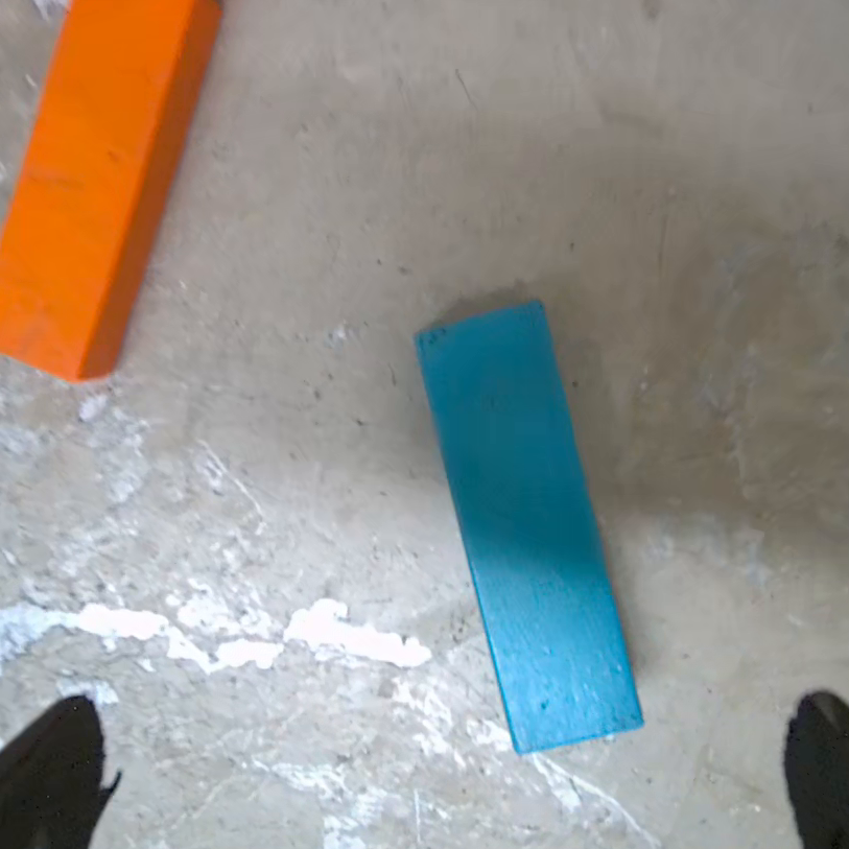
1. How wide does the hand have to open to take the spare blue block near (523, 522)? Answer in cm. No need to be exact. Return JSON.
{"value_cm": 3}
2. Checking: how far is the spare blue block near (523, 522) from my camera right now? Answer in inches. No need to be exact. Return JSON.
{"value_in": 6}
